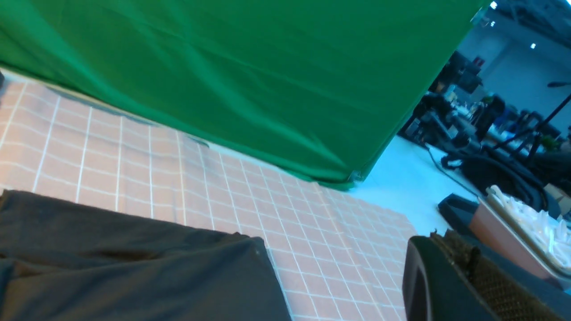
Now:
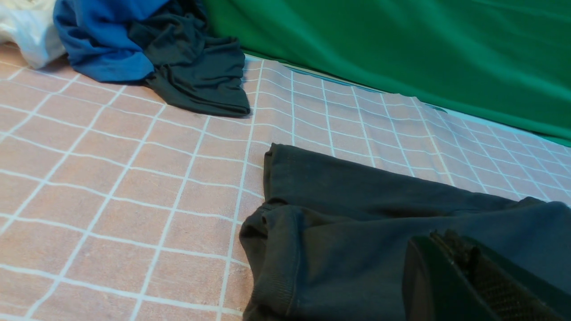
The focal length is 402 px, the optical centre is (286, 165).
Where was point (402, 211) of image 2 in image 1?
[121, 252]
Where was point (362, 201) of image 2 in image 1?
[87, 243]
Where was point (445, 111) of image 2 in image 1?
[207, 145]
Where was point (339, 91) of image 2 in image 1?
[106, 122]
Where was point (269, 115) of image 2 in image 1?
[15, 152]
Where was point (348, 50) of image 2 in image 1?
[121, 82]
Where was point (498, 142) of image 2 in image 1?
[243, 176]
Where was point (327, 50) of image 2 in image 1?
[100, 80]
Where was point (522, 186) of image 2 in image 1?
[246, 217]
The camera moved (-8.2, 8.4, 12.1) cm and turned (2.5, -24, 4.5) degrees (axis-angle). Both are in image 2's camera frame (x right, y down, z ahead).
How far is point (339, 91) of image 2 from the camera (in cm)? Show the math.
Same point in image 1: (106, 122)
Lens distortion: small
Without the rotation = (106, 122) rotated by (-2.5, 24, -4.5) degrees = (283, 150)
Parallax in y = 150 − 91 = 59 px
Pixels from centre = 150 − 165 = -15 px
Depth = (focal length × move down − pixels from centre × move ahead) ÷ parallax = (402 × 8.4 − (-15) × 12.1) ÷ 59 = (3376.8 − (-181.5)) ÷ 59 = 3558.3 ÷ 59 = 60.3 cm
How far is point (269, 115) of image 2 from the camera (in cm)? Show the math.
Same point in image 1: (15, 152)
Lens distortion: small
Without the rotation = (15, 152) rotated by (-2.5, 24, -4.5) degrees = (216, 182)
Parallax in y = 182 − 115 = 67 px
Pixels from centre = 182 − 165 = 17 px
Depth = (focal length × move down − pixels from centre × move ahead) ÷ parallax = (402 × 8.4 − 17 × 12.1) ÷ 67 = (3376.8 − 205.7) ÷ 67 = 3171.1 ÷ 67 = 47.3 cm
